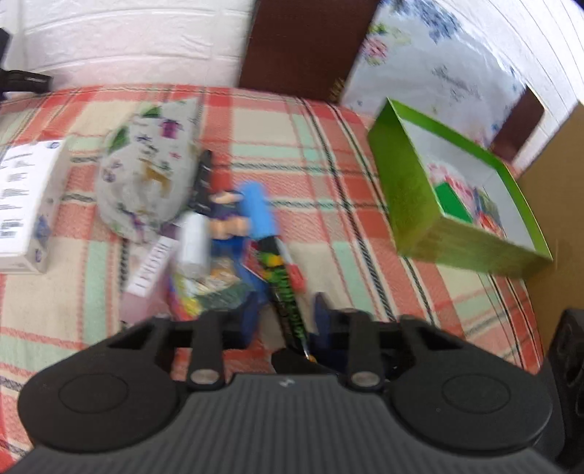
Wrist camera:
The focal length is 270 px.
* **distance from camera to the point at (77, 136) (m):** 0.215
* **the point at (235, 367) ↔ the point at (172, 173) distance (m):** 0.134
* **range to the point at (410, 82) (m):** 0.385
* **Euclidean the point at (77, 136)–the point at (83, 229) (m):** 0.130
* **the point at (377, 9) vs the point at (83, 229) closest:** point at (83, 229)
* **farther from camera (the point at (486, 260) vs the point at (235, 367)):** point at (486, 260)
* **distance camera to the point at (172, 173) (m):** 0.173
